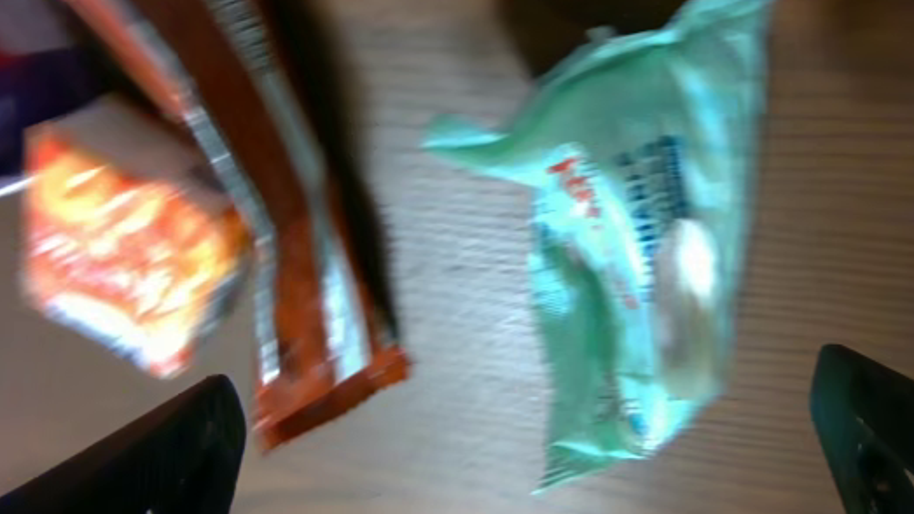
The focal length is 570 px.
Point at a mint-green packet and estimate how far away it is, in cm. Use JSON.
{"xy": [654, 240], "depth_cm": 11.5}
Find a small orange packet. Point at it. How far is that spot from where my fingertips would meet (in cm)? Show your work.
Where the fingertips would meet: pixel (507, 410), depth ≈ 9.5 cm
Small orange packet: pixel (130, 247), depth ≈ 14.6 cm
Ahead = object depth - fingertip depth = 14.6 - 9.5 = 5.1 cm
Right of the fingertips ≈ -9.8 cm
Down from the fingertips ≈ -2.3 cm
Total distance = √(ahead² + right² + down²) = √(5.1² + (-9.8)² + (-2.3)²) = 11.3 cm
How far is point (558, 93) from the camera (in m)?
0.114
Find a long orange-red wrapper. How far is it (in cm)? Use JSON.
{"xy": [254, 135], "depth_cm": 13.1}
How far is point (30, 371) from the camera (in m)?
0.221
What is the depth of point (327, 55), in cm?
15.4
